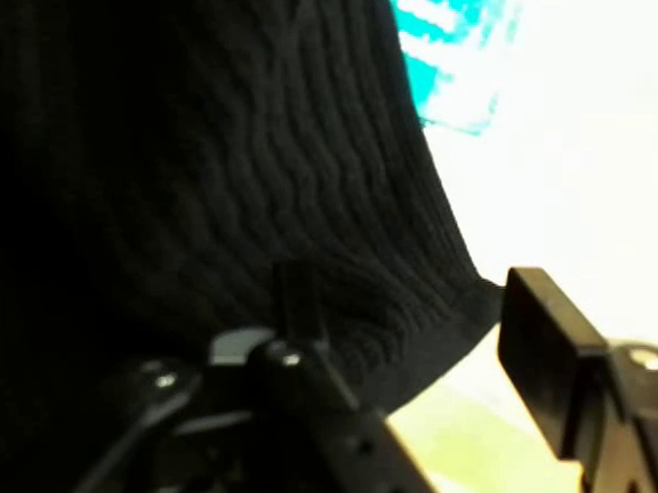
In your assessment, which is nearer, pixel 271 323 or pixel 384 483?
pixel 384 483

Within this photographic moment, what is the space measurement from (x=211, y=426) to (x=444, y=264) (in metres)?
0.103

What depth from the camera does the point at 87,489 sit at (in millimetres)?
93

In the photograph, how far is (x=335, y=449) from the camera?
0.096m

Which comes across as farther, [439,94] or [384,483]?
[439,94]

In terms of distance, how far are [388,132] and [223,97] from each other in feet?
0.204

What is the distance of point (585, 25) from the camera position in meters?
0.270

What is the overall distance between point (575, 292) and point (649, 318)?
5.5cm

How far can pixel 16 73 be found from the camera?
0.120 m

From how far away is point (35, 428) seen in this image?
151 mm

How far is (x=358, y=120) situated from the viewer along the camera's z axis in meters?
0.169

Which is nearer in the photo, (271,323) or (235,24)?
(235,24)

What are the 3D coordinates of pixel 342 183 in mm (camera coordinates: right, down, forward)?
(3, -13, 174)

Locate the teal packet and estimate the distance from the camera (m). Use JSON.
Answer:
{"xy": [447, 27], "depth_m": 0.202}

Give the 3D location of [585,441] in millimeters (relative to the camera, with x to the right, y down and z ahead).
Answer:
(40, 31, 137)

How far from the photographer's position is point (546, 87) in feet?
0.870

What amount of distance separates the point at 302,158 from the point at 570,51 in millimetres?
140

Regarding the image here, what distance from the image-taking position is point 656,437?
0.103 meters
